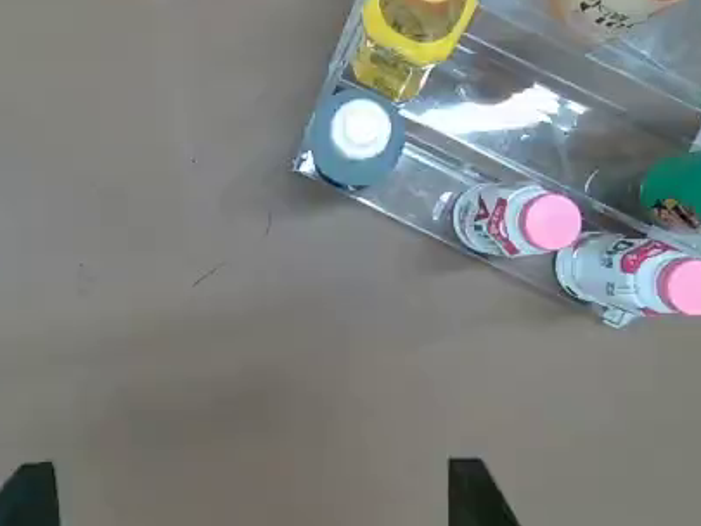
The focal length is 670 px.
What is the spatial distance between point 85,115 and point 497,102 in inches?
15.61

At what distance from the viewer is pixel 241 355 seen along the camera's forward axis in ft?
2.201

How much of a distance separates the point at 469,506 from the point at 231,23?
1.985 ft

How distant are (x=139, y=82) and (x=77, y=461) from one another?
1.278 ft

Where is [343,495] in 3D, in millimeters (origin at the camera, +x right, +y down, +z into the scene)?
(-8, 234, 688)

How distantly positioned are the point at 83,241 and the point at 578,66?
480 mm

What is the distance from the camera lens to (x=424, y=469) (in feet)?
2.262

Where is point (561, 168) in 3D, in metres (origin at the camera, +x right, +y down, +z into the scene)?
(0.188, -0.085, 0.612)

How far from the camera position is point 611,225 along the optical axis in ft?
2.002

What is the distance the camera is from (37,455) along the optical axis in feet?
2.197

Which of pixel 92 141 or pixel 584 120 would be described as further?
pixel 92 141

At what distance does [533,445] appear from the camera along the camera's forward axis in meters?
0.692

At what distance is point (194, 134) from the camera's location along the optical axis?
0.649 m

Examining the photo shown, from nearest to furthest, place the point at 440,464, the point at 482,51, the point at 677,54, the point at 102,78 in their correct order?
the point at 677,54, the point at 482,51, the point at 102,78, the point at 440,464

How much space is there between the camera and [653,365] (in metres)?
0.690

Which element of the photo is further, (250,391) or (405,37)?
(250,391)

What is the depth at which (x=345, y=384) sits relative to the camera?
67.8 cm

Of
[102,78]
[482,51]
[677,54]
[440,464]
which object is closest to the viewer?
[677,54]

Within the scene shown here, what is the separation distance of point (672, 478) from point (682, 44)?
43.9cm

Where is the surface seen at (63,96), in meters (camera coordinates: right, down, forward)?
(-0.287, -0.167, 0.640)

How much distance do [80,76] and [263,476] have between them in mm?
442

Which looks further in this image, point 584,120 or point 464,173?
point 464,173

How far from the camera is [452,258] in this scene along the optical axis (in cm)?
67.2
